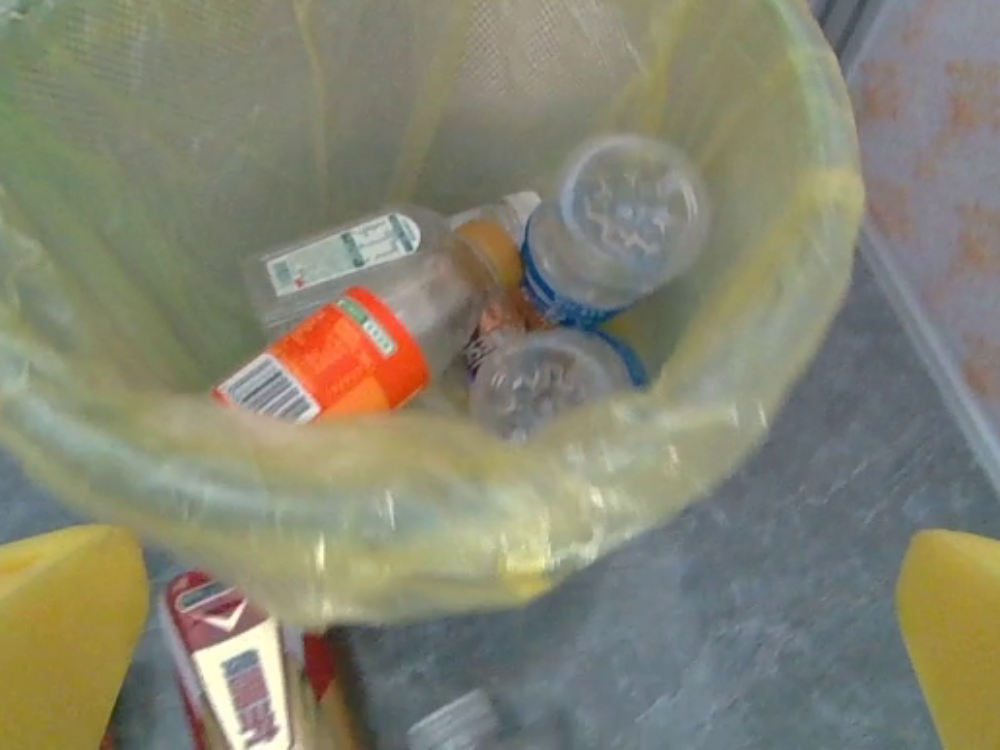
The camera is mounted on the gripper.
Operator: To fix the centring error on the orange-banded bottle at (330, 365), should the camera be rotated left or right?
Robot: left
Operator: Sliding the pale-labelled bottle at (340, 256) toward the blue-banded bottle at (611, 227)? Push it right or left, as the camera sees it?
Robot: right
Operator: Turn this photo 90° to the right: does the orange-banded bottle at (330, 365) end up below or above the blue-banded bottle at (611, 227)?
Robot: above
